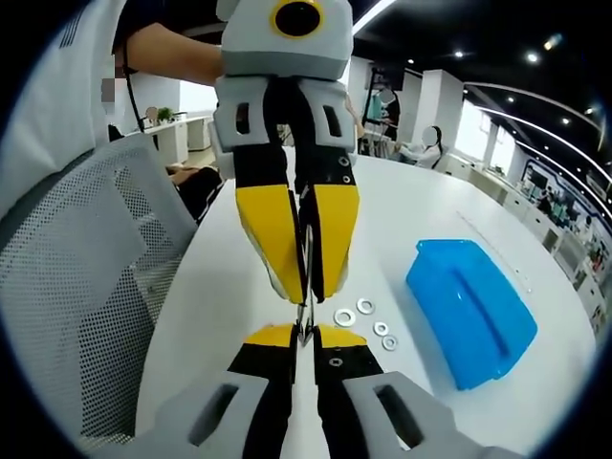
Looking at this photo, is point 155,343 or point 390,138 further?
point 390,138

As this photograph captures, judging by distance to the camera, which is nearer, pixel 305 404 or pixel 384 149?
pixel 305 404

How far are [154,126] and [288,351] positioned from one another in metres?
3.956

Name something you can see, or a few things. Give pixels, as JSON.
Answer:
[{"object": "thin tweezers", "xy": [303, 316]}]

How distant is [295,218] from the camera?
0.257ft

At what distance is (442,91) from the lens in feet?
8.476

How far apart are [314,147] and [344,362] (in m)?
0.095

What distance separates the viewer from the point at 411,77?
122.74 inches

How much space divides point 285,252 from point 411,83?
5216mm

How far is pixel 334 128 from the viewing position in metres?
0.094

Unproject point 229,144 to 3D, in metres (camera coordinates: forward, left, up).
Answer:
(0.078, 0.034, 0.039)

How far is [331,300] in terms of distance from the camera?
18.6cm

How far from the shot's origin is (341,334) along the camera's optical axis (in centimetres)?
9.4

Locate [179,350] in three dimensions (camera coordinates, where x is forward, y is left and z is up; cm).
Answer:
(11.8, 10.3, -9.3)

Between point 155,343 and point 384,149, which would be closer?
point 155,343

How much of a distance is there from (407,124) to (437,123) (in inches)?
32.86

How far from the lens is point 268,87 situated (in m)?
0.093

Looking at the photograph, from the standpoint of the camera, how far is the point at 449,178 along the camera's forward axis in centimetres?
79.9
